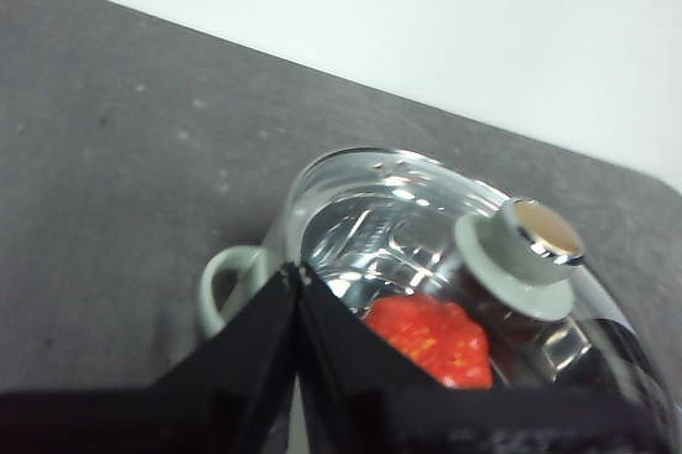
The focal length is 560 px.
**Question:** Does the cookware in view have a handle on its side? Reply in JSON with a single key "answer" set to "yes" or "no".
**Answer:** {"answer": "yes"}

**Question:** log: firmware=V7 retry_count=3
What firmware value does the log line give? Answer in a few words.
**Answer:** V7

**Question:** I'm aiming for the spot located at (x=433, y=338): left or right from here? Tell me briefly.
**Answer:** Going by the photo, right.

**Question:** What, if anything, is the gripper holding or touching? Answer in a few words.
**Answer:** Nothing clearly visible in its grip

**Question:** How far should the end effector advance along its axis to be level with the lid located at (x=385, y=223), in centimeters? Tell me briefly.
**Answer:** About 23.3cm.

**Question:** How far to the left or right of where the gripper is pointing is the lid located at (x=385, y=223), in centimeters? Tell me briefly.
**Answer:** 6.2cm to the right.

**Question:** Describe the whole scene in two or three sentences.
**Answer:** A pot with a pale green handle and a clear lid sits on a dark grey surface, with a plain white area behind it. Through the lid, a bumpy red object with some yellow marks can be seen against the shiny metal inside. The dark gripper fingers reach in from the bottom of the slightly blurry picture.

